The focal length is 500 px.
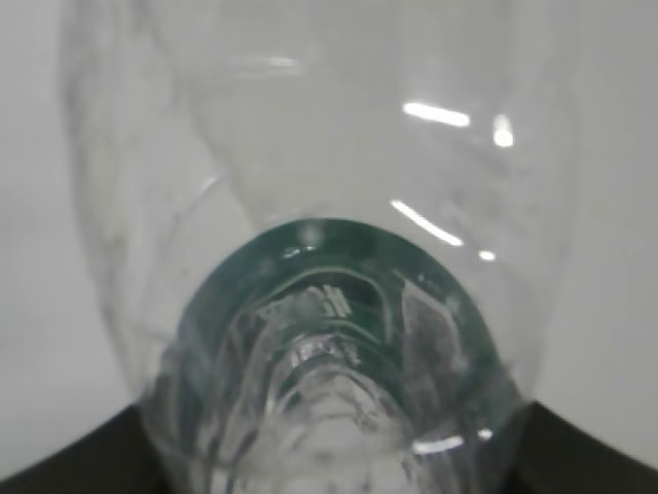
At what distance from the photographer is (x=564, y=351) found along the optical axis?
0.409m

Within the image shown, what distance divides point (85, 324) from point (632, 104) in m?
0.409

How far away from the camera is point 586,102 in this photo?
36.5 cm

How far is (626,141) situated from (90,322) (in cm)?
39.8

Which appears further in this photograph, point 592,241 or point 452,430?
point 592,241

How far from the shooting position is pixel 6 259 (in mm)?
325

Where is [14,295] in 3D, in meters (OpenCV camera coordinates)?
(-0.197, 0.042, 0.317)

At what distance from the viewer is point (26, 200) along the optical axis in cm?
35.9

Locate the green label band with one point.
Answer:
(339, 248)

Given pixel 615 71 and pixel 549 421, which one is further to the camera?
pixel 615 71

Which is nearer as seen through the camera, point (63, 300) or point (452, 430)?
point (452, 430)

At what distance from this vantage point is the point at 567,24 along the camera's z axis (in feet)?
1.165

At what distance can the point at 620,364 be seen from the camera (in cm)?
39.4

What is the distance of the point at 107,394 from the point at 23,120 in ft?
0.726

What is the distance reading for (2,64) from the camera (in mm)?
405

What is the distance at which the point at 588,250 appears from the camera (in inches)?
15.33

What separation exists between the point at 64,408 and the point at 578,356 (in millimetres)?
371

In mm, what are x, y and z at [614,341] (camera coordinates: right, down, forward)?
(219, 87, 394)
